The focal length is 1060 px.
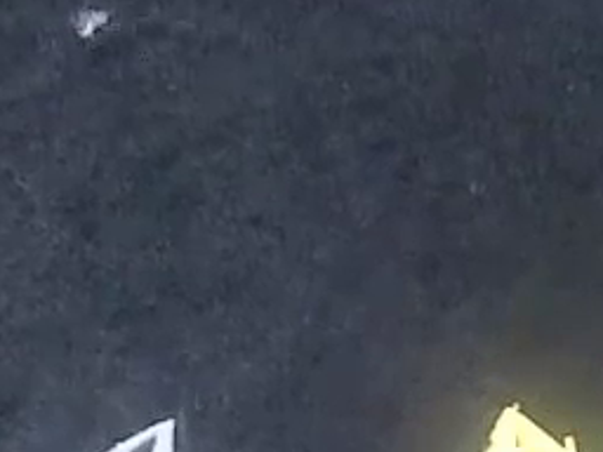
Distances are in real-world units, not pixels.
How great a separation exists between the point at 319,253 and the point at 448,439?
44mm

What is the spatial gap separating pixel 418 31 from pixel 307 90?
3.1 centimetres

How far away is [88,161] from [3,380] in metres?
0.048

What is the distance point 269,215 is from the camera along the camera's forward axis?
0.693ft

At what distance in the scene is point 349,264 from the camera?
207 mm

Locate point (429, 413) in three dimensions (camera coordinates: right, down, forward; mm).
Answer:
(24, 34, 193)

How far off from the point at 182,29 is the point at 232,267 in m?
0.059

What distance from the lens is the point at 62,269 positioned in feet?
0.656

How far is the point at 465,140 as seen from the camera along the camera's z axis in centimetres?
22.6

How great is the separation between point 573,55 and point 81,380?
0.429 feet

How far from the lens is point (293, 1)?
241mm

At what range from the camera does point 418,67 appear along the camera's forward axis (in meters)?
0.235

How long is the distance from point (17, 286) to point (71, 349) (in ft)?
0.054

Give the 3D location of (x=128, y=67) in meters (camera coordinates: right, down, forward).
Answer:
(-0.036, -0.033, 0.226)

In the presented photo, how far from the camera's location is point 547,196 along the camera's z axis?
0.724 feet

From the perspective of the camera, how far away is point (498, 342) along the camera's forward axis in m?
0.202

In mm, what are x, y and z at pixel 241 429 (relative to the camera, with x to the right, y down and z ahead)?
(-11, 36, 187)

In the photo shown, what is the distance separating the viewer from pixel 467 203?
218 mm
